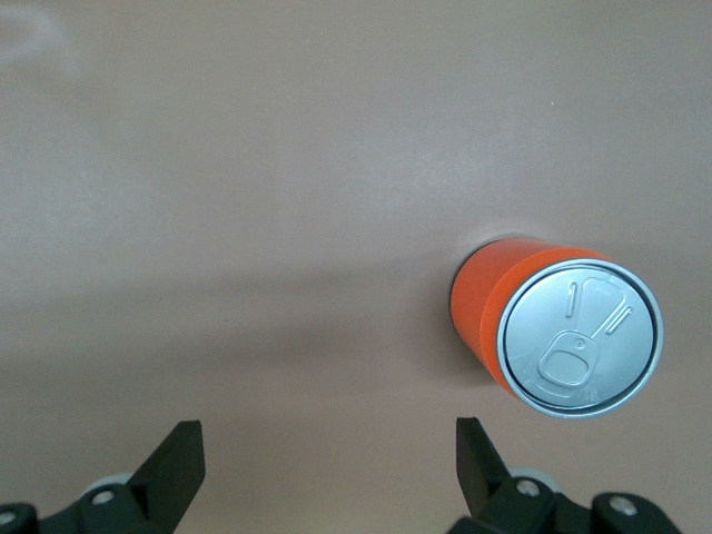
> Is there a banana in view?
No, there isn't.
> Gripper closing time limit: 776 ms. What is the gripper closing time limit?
776 ms.
> Identify the one closer to the camera: pixel (122, 36) or the can at (562, 334).
the can at (562, 334)
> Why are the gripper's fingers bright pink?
The gripper's fingers are black, not pink.
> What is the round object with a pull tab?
A drink can.
